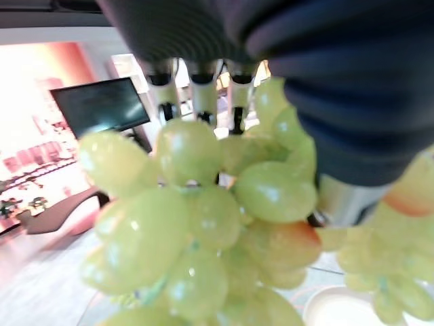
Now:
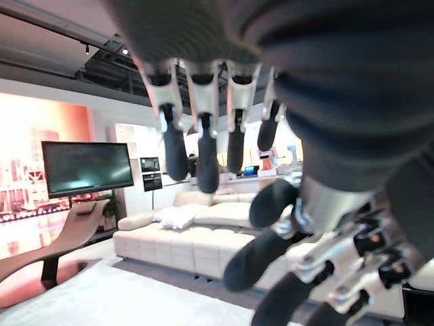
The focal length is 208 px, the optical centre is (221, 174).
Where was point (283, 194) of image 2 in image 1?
moved
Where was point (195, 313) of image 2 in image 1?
hidden
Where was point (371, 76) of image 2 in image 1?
on the gripper
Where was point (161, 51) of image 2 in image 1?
on the gripper
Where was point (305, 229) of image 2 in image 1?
on the gripper
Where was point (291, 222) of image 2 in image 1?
on the gripper
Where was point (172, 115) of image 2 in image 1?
on the gripper
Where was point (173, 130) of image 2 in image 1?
moved
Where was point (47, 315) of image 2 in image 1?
hidden
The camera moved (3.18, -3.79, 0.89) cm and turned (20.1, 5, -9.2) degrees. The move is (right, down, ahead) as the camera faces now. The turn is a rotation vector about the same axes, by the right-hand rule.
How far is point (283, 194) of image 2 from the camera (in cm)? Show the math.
In image 1: it moved, so can't triangulate
Depth by eye ≈ 9.2 cm
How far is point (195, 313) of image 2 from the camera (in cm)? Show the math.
In image 1: hidden, so can't triangulate
Depth by eye ≈ 144.8 cm
